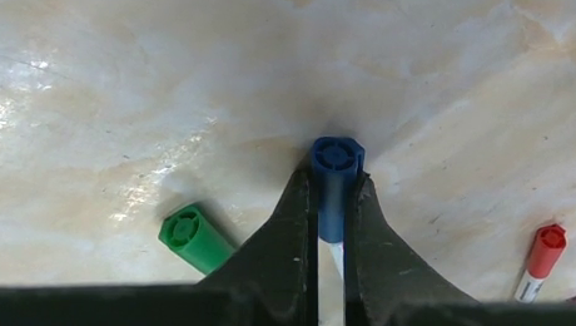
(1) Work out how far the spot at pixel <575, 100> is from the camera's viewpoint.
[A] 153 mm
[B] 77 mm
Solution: [A] 153 mm
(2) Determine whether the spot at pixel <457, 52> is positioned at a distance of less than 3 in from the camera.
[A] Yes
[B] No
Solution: [B] No
